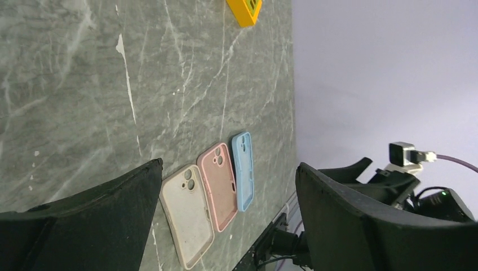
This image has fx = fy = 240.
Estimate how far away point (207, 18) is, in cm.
39.5
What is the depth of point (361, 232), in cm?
6.9
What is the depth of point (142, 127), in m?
0.30
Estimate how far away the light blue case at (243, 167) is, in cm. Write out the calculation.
Actual span ≈ 16.0 cm
Edges: (240, 133), (247, 208)
Span in the image = √((247 - 240)² + (208 - 133)²) = 75 px
Depth = focal length · actual span / span in the image = 240 · 16.0 / 75 = 51.2 cm
